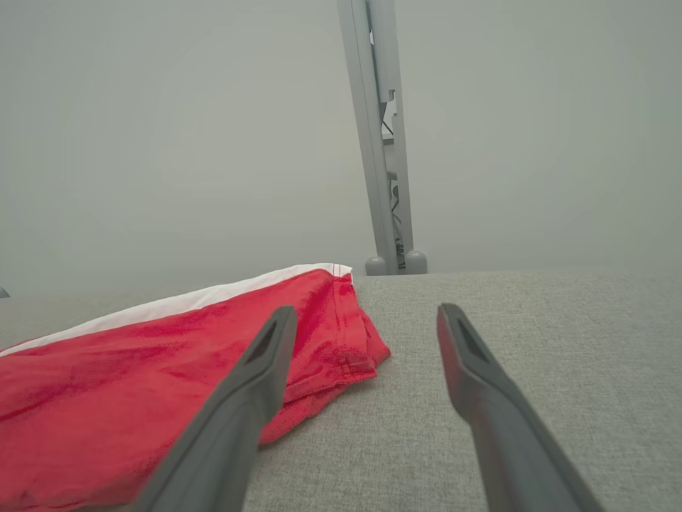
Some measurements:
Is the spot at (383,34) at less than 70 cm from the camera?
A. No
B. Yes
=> B. Yes
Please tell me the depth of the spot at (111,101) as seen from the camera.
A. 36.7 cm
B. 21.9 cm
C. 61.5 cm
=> C. 61.5 cm
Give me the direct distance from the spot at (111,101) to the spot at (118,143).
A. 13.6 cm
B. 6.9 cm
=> B. 6.9 cm
